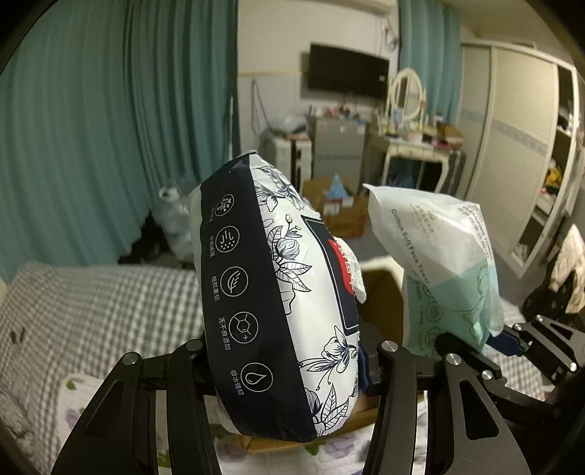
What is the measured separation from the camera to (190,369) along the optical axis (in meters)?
0.062

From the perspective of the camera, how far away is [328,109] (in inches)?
61.14

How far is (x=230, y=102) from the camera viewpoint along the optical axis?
5.117 feet

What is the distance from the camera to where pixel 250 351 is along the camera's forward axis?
0.208ft

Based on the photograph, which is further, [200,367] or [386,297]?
[386,297]

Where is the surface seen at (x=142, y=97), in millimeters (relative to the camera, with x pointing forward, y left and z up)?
(1252, 1232, 1227)

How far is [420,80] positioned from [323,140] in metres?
1.320

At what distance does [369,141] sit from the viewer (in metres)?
1.809

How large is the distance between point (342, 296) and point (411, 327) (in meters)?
0.083

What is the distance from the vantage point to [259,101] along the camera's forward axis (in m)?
1.554

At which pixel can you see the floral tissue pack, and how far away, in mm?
(271, 292), 68 mm

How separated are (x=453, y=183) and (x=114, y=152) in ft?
9.899

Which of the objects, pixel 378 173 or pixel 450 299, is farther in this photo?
pixel 378 173

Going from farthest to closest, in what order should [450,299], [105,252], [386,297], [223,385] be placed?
[105,252], [386,297], [450,299], [223,385]

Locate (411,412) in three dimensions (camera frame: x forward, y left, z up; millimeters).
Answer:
(42, -33, -45)

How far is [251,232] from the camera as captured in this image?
2.94 inches

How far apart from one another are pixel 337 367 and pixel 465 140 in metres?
2.751

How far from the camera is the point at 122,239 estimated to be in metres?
1.290
